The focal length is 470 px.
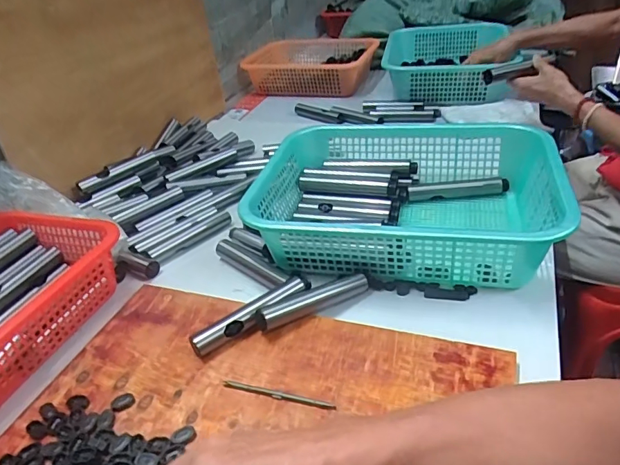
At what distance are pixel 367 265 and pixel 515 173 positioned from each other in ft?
0.968

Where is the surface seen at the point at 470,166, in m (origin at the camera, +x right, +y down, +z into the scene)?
(0.250, -0.103, 0.723)

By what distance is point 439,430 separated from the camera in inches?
13.15

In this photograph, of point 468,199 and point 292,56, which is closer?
point 468,199

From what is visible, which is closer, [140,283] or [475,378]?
[475,378]

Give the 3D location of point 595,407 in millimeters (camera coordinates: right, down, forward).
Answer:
(202, 123, 329)

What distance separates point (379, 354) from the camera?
47.7cm

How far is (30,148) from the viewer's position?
690 millimetres

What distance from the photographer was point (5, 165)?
0.665m

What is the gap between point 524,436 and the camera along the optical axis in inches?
12.83

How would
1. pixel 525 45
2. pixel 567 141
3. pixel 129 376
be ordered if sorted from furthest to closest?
pixel 567 141
pixel 525 45
pixel 129 376

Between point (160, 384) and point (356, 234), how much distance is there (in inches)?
10.25

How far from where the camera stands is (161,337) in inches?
20.92

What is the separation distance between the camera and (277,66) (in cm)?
117.2

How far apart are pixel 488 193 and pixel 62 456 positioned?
62.7 cm

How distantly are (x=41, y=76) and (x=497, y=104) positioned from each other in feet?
2.890

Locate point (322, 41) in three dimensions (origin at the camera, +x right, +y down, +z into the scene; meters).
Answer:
(0.036, -0.540, 1.319)

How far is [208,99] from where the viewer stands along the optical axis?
112.8 centimetres

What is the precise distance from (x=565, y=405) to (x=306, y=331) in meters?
0.261

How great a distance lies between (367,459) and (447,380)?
15.4cm

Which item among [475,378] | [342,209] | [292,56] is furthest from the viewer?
[292,56]

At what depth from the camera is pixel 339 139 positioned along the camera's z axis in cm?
76.4

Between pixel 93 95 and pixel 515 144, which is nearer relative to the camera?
pixel 515 144
